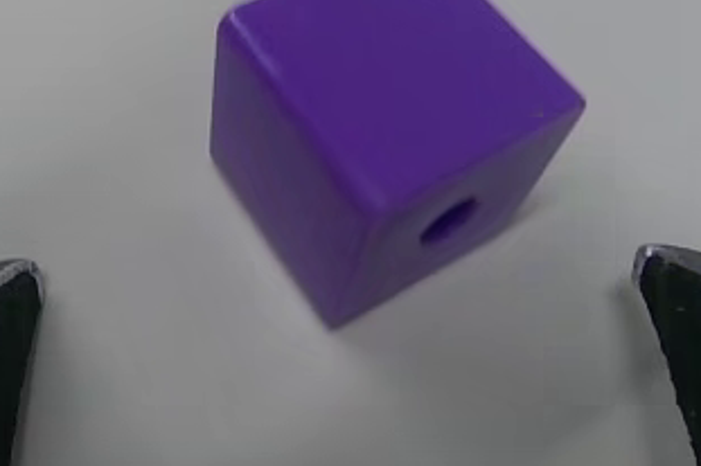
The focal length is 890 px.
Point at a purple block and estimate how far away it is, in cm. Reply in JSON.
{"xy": [393, 120], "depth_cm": 8.7}
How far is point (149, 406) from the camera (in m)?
0.10
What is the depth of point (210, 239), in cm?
11.0
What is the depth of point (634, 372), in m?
0.10
